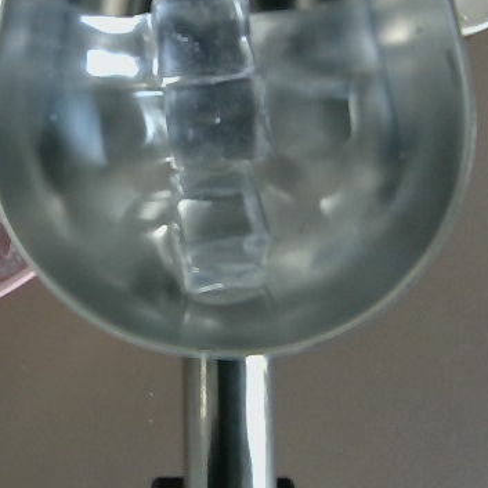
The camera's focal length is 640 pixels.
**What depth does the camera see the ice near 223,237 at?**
12.2 centimeters.

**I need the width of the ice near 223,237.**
1.8 centimeters.

